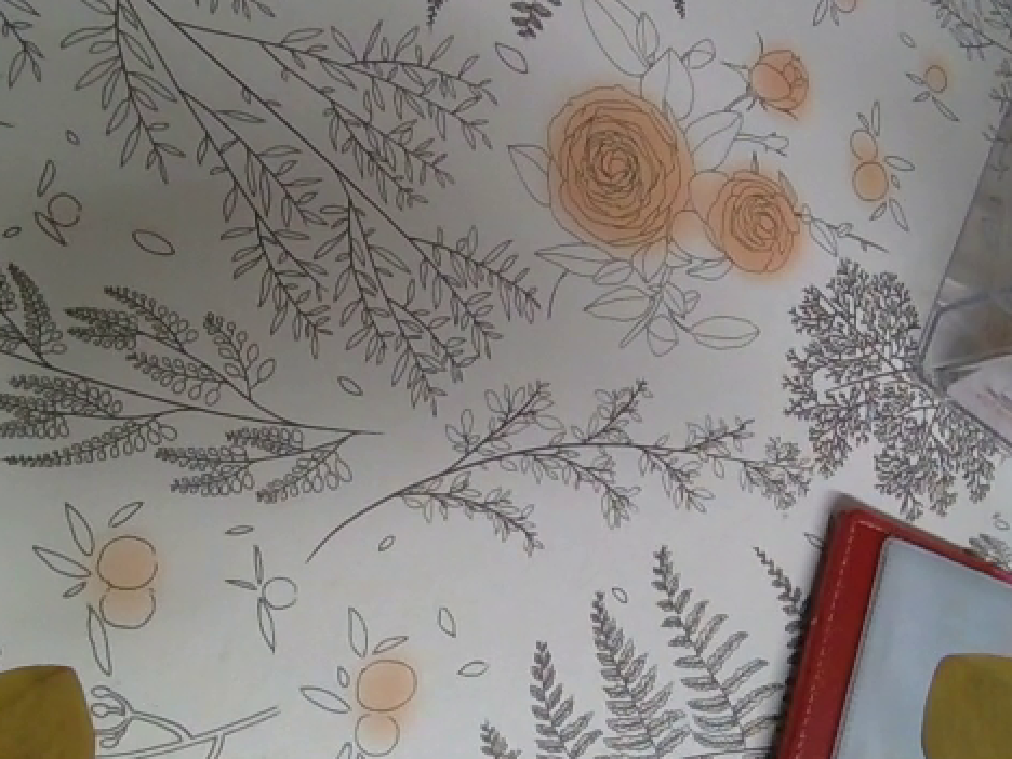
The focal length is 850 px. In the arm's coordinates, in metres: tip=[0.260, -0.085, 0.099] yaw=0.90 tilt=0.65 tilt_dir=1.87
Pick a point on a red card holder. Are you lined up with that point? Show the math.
Red card holder: at (844, 582)
Going straight down, the gripper lands at: (336, 588)
Gap right in the image ≈ 0.129 m
Gap up in the image ≈ -0.007 m
Image right, in the arm's axes = (cos(yaw), sin(yaw)) = (cos(0.90), sin(0.90)) = (0.622, 0.783)
Image up, in the arm's axes = (-sin(yaw), cos(yaw)) = (-0.783, 0.622)
Move = gap right × image right + gap up × image up = 0.129 × (0.622, 0.783) + (-0.007) × (-0.783, 0.622) = (0.086, 0.097) m
Goal = tip + move = (0.260, -0.085) + (0.086, 0.097) = (0.346, 0.012) m
Distance to move = √(0.086² + 0.097²) = 0.130 m
Lined up (within 0.02 m)? 0.130 ≥ 0.02, so no
